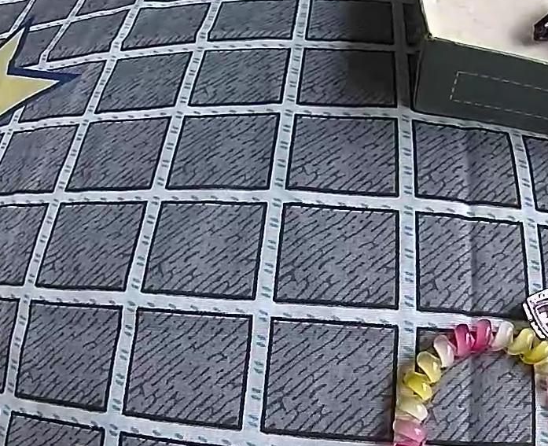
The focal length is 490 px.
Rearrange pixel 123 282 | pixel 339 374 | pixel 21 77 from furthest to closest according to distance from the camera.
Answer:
pixel 21 77
pixel 123 282
pixel 339 374

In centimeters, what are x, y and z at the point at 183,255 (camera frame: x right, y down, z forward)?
(-2.9, 1.0, 15.6)

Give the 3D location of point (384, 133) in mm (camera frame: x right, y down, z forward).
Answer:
(39, -33, 171)

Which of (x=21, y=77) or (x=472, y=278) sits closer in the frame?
(x=472, y=278)

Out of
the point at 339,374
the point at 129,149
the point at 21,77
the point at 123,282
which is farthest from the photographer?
the point at 21,77

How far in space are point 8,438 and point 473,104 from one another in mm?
198

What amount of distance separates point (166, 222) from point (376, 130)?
0.265ft

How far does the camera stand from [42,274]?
0.526 ft

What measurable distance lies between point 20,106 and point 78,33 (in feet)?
0.167

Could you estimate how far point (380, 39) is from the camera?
19.8cm

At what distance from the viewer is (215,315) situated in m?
0.145

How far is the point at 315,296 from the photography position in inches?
5.67

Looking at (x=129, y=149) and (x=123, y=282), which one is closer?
(x=123, y=282)

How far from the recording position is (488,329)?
0.415ft

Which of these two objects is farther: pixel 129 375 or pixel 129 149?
pixel 129 149

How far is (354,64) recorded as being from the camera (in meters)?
0.191

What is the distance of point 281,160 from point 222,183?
0.022 meters

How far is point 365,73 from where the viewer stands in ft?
0.615

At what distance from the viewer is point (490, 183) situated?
15.6 centimetres

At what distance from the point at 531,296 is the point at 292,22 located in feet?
0.503

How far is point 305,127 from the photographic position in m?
0.176

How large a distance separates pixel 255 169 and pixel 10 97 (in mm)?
141

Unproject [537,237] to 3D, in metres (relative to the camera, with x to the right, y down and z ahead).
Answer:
(0.087, 0.002, 0.146)
